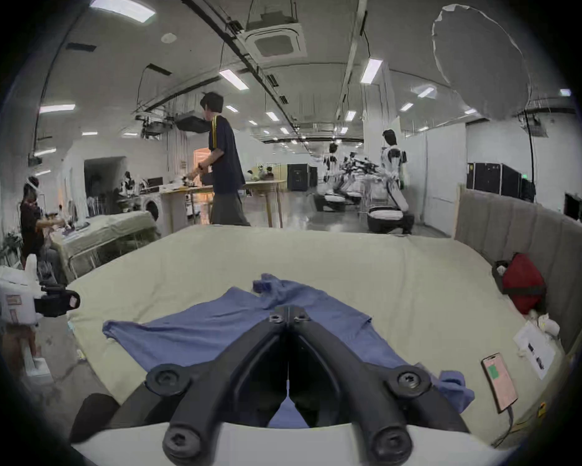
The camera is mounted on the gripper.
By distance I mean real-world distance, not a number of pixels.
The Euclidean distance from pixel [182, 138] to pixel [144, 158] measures 1.92 metres.
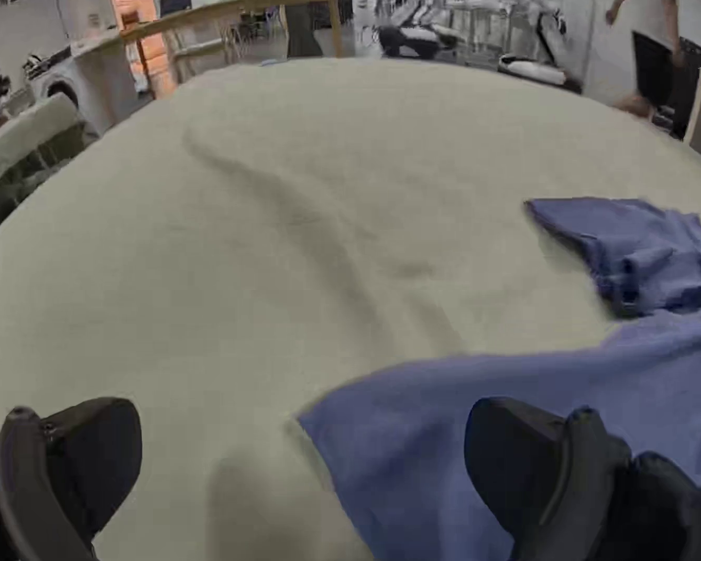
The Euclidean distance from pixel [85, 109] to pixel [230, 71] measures 1.61 metres.
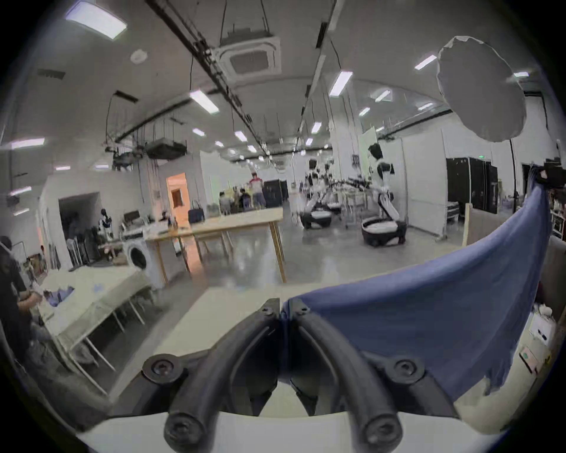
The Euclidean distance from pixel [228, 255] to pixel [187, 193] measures 4.78 metres.
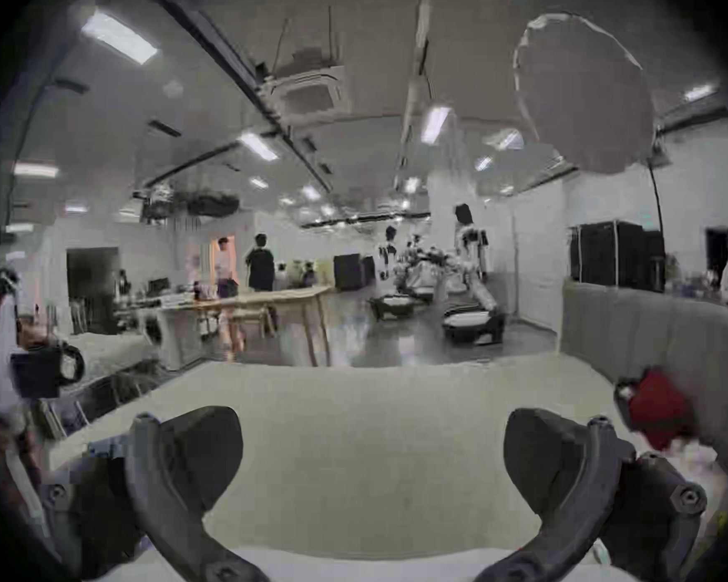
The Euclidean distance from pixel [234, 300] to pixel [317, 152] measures 6.80 metres.
